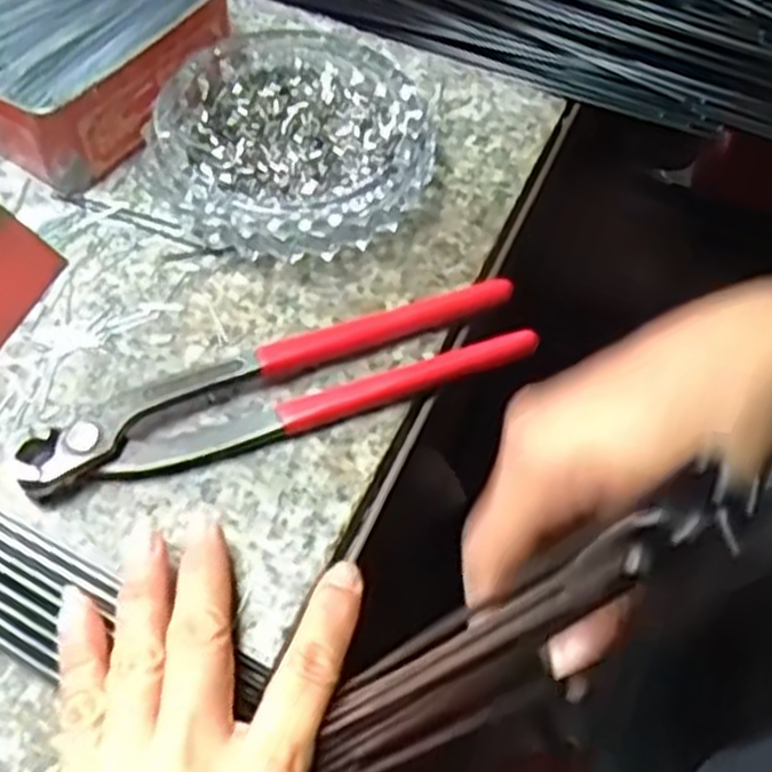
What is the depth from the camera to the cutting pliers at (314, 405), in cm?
35.1
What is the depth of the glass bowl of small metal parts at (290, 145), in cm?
41.4
